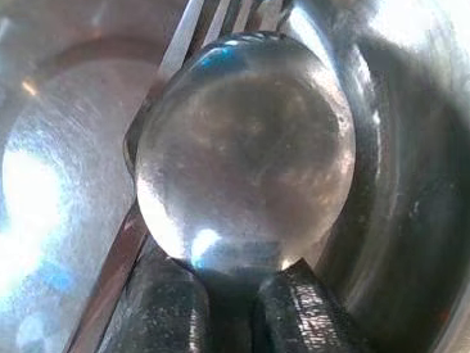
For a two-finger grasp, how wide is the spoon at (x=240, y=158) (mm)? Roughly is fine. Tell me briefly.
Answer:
Something like 34 mm.
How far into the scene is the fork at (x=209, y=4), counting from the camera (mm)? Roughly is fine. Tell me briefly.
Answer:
Around 126 mm.
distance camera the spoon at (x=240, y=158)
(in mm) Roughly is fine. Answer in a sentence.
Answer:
The depth is 79 mm.
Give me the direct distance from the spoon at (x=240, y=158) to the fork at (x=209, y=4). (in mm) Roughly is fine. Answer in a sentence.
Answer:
My estimate is 64 mm.
